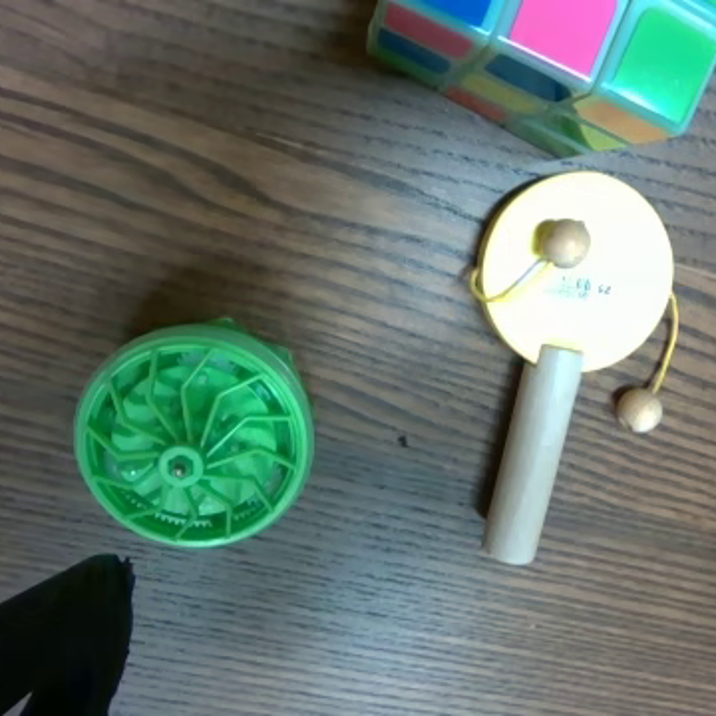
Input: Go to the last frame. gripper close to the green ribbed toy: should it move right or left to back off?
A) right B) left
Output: A) right
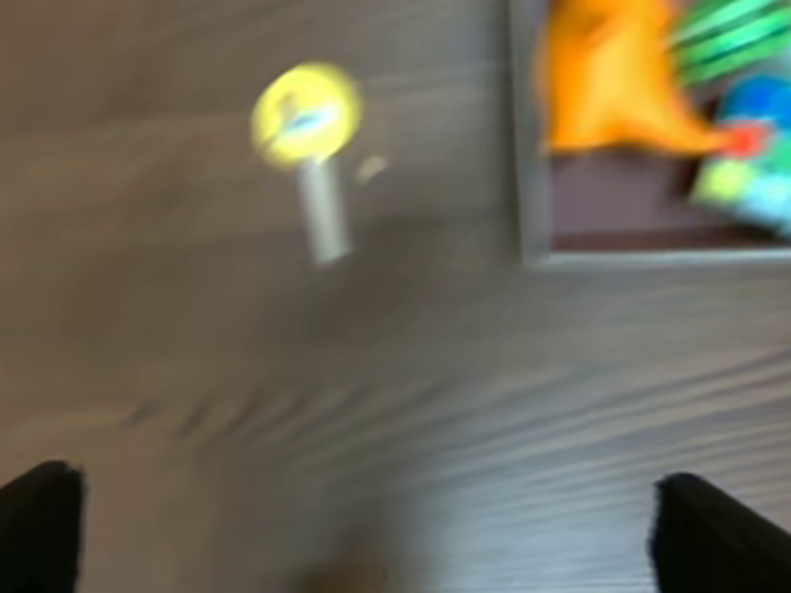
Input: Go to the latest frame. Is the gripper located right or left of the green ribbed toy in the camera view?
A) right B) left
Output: B) left
